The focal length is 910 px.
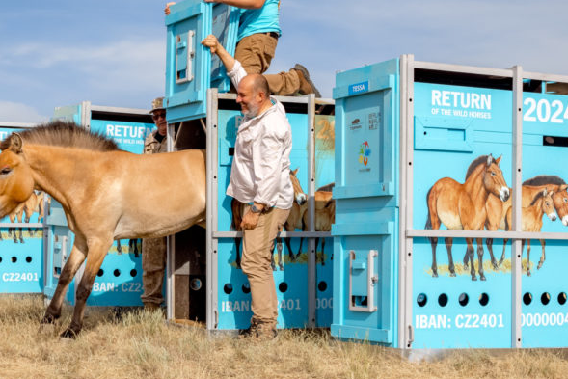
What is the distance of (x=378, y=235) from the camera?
7964 mm

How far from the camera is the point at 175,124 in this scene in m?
10.4

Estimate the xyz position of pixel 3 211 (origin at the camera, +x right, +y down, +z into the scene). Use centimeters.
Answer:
(-288, 23, 921)

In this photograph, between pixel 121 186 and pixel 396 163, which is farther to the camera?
pixel 121 186

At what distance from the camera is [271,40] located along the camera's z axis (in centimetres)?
954

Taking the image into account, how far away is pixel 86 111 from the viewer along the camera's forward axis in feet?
36.9

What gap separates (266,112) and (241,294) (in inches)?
75.1

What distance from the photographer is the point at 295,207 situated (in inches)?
368

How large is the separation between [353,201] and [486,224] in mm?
1169

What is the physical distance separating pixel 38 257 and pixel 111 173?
16.6ft

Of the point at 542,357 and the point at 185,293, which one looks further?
the point at 185,293

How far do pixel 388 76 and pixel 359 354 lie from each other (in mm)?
2330

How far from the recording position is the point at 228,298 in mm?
9100

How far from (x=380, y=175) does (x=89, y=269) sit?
10.6 feet

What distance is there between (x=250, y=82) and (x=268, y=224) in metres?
1.37

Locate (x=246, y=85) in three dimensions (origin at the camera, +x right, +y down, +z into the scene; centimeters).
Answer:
(-35, -97, 848)

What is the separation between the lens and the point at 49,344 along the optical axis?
8.41 metres

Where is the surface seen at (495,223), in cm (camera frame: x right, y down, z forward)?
(183, 29, 810)

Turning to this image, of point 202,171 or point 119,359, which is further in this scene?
point 202,171

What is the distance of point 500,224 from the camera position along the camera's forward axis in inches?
320

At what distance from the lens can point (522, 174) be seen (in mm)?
8251
